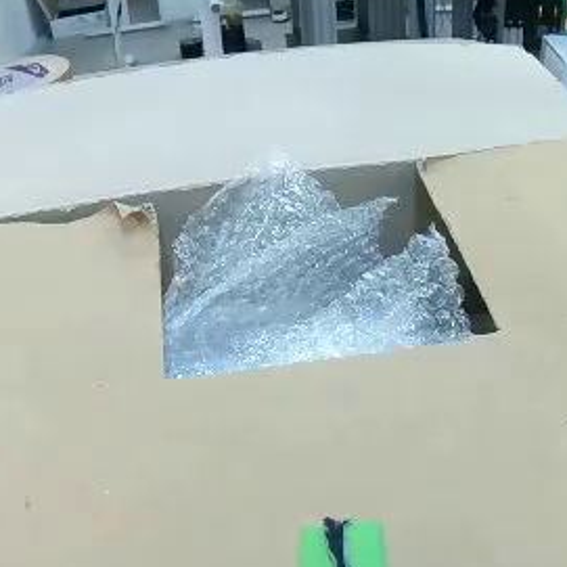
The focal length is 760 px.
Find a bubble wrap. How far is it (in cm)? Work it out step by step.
Pixel: (285, 281)
Opposite edges: (174, 276), (443, 240)
Span in pixels = sqrt((443 - 174)**2 + (276 - 240)**2) = 271 px
Real span ~ 9.9 cm
Depth = focal length * real span / span in pixels = 760 * 9.9 / 271 = 27.8 cm
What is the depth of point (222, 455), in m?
0.199
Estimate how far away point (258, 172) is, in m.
0.318
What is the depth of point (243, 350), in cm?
24.6
